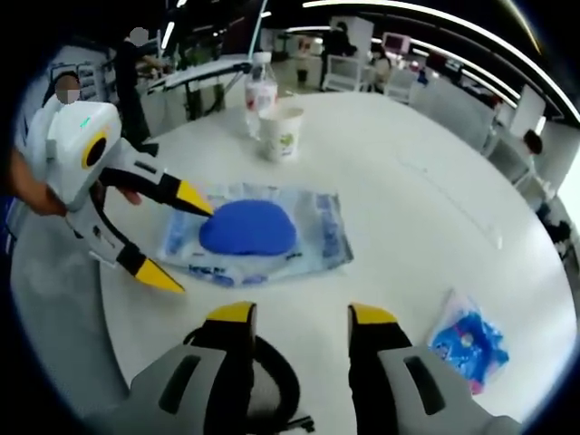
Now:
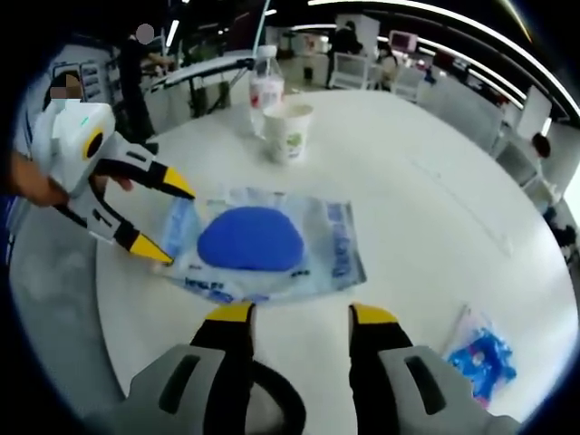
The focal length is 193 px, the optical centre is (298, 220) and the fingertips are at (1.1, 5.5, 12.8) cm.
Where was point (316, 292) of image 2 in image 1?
[309, 271]
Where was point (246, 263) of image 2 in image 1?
[244, 249]
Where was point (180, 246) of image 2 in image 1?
[182, 237]
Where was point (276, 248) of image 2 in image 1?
[271, 235]
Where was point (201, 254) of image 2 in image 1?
[203, 243]
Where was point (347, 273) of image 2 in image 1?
[336, 253]
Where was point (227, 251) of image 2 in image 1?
[226, 239]
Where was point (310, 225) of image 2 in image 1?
[301, 213]
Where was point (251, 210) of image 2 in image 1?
[247, 203]
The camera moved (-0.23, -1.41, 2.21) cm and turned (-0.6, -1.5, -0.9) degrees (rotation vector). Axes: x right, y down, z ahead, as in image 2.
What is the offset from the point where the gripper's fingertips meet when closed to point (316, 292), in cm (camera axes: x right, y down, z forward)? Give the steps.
Match in image 1: (309, 271)
Lens distortion: too large to triangulate
Depth by eye ≈ 16.4 cm
Right of the camera ≈ 1.6 cm
Down from the camera ≈ 6.4 cm
Offset = (right, down, depth) − fingertips = (1.6, 6.4, 16.4) − (1.1, 5.5, 12.8) = (0.5, 0.9, 3.6) cm
If I closed now, would that point be between the fingertips? no
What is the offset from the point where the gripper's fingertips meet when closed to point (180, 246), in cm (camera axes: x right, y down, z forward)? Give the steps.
Match in image 1: (182, 237)
Lens distortion: too large to triangulate
Depth by eye ≈ 18.2 cm
Right of the camera ≈ -12.9 cm
Down from the camera ≈ 2.9 cm
Offset = (right, down, depth) − fingertips = (-12.9, 2.9, 18.2) − (1.1, 5.5, 12.8) = (-14.0, -2.6, 5.4) cm
If I closed now, would that point be between the fingertips? no
